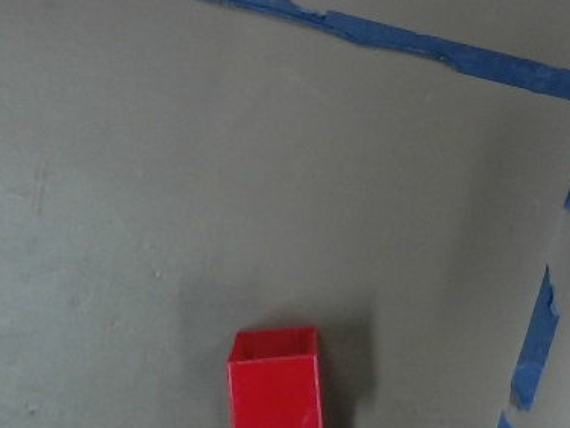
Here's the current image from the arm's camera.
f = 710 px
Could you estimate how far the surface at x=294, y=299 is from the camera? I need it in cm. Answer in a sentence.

The surface at x=294, y=299 has a depth from the camera of 26.4 cm.

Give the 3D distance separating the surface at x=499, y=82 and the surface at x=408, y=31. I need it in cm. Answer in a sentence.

The 3D distance between the surface at x=499, y=82 and the surface at x=408, y=31 comes to 3.7 cm.

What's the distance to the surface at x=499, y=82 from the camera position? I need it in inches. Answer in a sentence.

From where the picture was taken, the surface at x=499, y=82 is about 9.8 in away.

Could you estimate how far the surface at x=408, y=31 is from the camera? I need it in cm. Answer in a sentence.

Seen from the camera, the surface at x=408, y=31 lies at a depth of 24.8 cm.

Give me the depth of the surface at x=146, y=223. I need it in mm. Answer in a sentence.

The surface at x=146, y=223 lies at roughly 262 mm from the camera.

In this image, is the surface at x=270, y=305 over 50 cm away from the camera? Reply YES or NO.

NO

